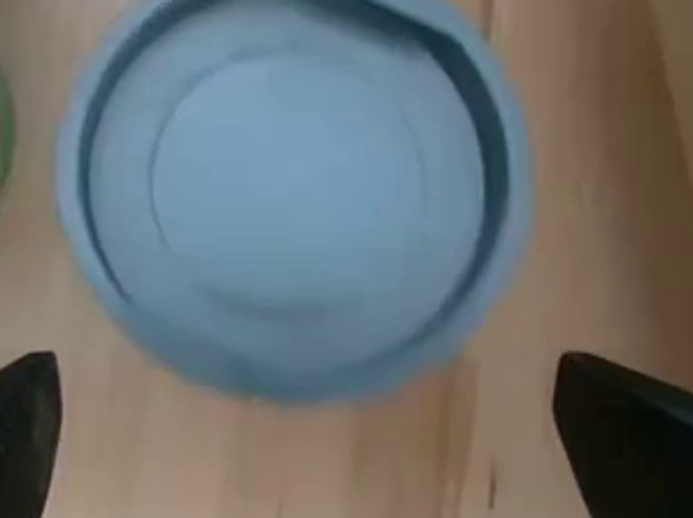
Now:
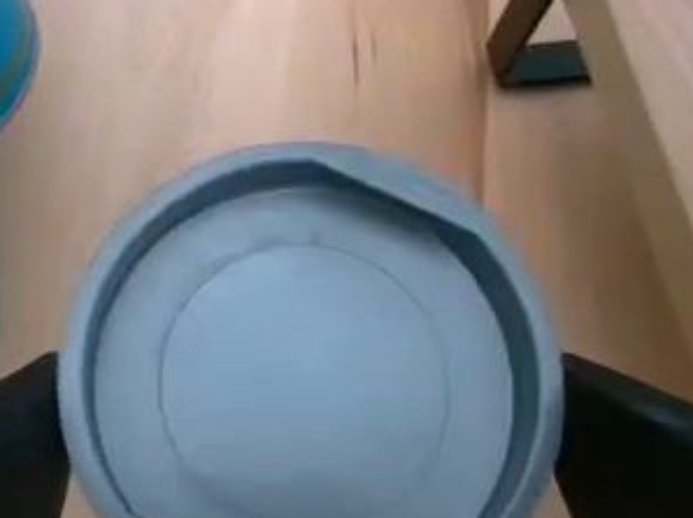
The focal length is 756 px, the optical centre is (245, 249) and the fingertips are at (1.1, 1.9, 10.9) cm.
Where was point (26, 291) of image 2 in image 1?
[39, 91]
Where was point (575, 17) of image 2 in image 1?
out of view
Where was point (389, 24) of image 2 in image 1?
out of view
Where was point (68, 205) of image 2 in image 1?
[79, 1]
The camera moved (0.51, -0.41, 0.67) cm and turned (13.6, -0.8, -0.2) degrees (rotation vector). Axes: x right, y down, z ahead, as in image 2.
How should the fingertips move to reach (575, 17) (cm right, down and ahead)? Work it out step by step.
Match in image 1: out of view, so can't triangulate
Depth by eye: about 14.4 cm
Right of the camera = (x - centre x) * depth / focal length = (575 - 245) * 14.4 / 756 = 6.3 cm
Down from the camera = (y - centre y) * depth / focal length = (17 - 249) * 14.4 / 756 = -4.4 cm
Offset = (right, down, depth) - fingertips = (6.3, -4.4, 14.4) - (1.1, 1.9, 10.9) = (5.2, -6.3, 3.5) cm
Between the fingers? no
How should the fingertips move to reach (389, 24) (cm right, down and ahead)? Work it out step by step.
Match in image 1: out of view, so can't triangulate
Depth by eye: about 18.5 cm
Right of the camera = (x - centre x) * depth / focal length = (389 - 245) * 18.5 / 756 = 3.5 cm
Down from the camera = (y - centre y) * depth / focal length = (24 - 249) * 18.5 / 756 = -5.5 cm
Offset = (right, down, depth) - fingertips = (3.5, -5.5, 18.5) - (1.1, 1.9, 10.9) = (2.4, -7.4, 7.6) cm
Between the fingers? no
